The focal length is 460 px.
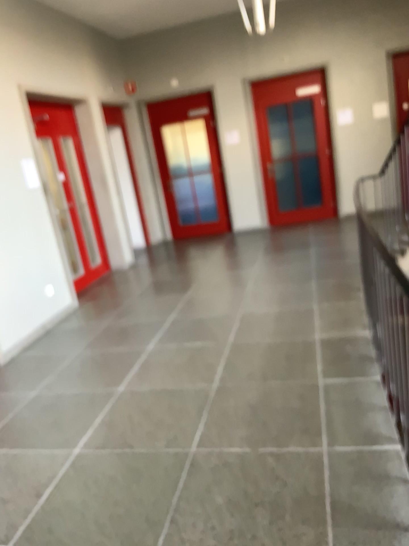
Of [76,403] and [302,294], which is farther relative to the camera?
[302,294]

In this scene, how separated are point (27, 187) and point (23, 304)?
1236mm

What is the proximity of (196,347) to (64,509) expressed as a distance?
5.65ft

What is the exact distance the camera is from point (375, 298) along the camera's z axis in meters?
2.75

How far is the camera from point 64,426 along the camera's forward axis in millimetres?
2889

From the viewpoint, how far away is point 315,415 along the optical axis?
8.48ft

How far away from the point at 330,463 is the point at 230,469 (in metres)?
0.48

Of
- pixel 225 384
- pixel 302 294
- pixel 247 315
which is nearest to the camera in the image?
pixel 225 384

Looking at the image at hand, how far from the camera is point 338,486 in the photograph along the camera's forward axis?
2.06m

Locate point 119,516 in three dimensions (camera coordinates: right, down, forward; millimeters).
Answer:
(-389, 1105, 2092)

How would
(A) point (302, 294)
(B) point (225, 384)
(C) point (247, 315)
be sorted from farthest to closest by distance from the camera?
(A) point (302, 294) > (C) point (247, 315) > (B) point (225, 384)

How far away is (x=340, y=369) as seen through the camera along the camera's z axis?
3.03m

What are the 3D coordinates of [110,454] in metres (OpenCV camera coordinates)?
(-0.52, 1.00, 2.54)

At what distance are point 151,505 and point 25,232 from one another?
3366 millimetres

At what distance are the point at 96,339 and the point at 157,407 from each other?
1535mm

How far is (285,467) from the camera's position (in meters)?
2.23

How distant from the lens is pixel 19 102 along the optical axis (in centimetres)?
475

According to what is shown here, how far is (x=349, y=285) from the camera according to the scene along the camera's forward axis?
4.55 meters

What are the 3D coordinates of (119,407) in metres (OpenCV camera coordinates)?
(-0.56, 0.88, 3.01)

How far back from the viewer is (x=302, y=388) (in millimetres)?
2881

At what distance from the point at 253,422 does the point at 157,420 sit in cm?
59

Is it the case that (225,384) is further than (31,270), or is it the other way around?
(31,270)
